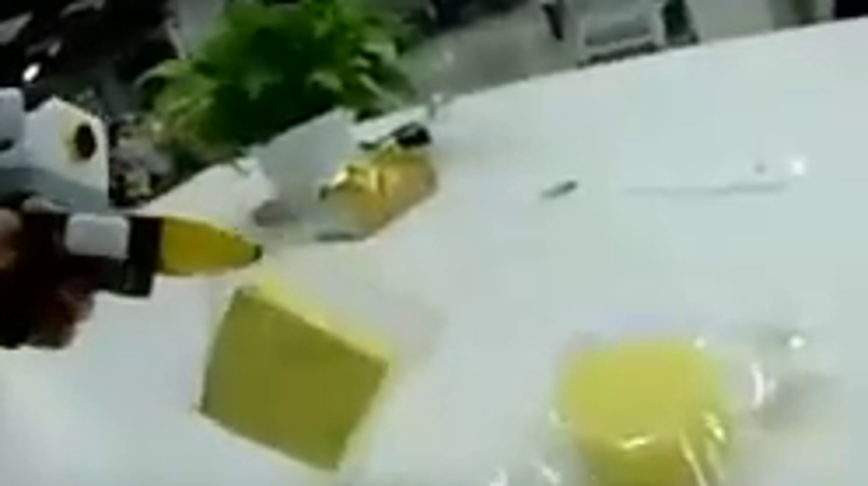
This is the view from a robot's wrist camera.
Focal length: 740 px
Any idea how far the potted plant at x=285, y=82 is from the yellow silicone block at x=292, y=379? It's about 68.6 centimeters.
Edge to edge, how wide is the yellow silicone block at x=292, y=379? About 8.1 centimeters.
